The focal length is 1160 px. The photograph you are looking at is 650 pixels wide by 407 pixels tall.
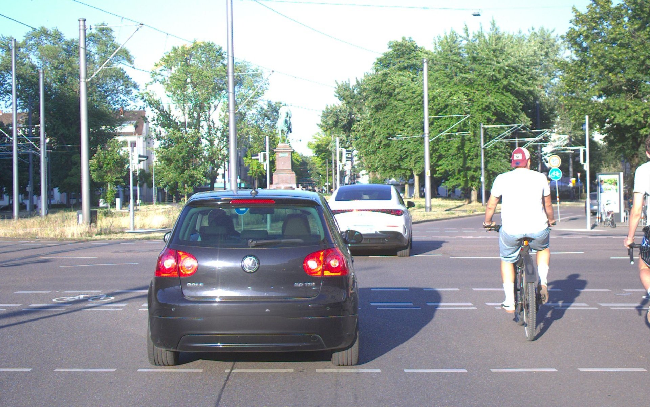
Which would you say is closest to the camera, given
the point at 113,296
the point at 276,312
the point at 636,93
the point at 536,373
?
the point at 276,312

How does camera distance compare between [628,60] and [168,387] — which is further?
[628,60]

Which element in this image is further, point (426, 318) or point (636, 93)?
point (636, 93)

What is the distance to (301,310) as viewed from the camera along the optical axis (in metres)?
8.69

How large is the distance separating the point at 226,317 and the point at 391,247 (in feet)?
45.9

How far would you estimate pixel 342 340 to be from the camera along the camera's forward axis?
8.78 meters

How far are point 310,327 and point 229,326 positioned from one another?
63cm

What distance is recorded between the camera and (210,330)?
8625mm

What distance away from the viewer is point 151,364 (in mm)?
9258

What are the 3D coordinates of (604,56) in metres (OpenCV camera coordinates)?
(13.03, -6.55, 53.70)

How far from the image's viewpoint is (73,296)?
15347 mm

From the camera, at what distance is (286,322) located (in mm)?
8896

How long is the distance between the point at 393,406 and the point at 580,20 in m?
56.5

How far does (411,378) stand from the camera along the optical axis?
914 cm

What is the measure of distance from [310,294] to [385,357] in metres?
1.73

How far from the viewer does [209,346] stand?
8.66 metres

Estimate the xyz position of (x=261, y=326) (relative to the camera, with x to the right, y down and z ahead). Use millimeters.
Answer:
(-464, 962, 8838)

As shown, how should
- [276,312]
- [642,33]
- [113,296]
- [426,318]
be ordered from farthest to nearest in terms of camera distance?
1. [642,33]
2. [113,296]
3. [426,318]
4. [276,312]

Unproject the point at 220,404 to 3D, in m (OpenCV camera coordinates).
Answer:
(-0.70, 1.40, 7.98)

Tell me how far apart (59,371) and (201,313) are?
145 centimetres

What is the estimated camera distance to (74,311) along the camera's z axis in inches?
535

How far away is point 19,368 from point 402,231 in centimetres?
1332

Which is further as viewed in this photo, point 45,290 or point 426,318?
point 45,290
